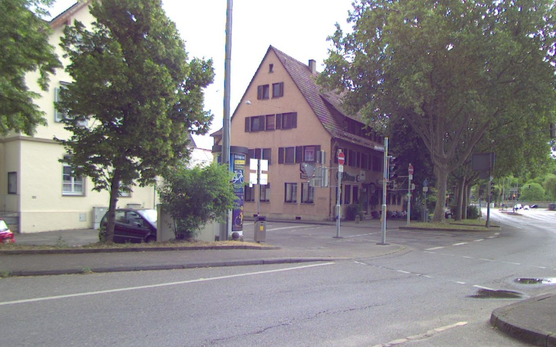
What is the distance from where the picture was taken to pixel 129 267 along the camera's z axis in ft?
27.5

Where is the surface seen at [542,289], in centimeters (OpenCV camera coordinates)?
(457, 192, 685)

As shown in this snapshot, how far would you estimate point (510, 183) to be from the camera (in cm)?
7743

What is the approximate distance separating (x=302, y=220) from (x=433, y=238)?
13.4 m

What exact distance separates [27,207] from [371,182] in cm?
2911

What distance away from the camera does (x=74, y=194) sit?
2255 cm

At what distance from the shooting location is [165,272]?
812 centimetres

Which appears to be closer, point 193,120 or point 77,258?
point 77,258

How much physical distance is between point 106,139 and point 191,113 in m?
2.39

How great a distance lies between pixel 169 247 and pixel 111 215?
7.37 ft

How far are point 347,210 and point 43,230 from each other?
22.6m

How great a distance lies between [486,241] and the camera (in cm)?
1702

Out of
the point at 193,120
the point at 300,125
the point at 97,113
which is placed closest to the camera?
the point at 97,113

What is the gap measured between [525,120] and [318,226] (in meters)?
19.9

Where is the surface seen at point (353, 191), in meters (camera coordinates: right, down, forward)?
(6.87, 1.58, 37.02)

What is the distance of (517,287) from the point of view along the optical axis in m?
7.56

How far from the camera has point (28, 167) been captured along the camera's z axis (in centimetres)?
2091

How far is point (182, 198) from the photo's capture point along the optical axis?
12.9 metres

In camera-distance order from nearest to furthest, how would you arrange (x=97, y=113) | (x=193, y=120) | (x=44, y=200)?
(x=97, y=113)
(x=193, y=120)
(x=44, y=200)

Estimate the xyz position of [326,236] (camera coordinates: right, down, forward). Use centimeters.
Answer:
(213, 267, 1776)

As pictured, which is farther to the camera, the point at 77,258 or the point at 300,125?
the point at 300,125

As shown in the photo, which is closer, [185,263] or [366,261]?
[185,263]

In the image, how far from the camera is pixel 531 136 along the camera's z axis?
1270 inches
